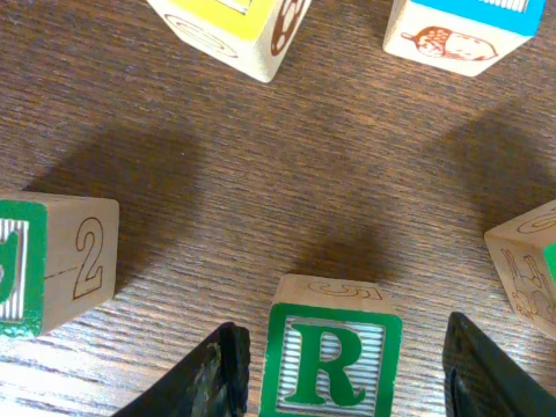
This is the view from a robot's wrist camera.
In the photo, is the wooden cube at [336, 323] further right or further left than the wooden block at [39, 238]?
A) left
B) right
B) right
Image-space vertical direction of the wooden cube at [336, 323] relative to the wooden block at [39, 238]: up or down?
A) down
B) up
A) down
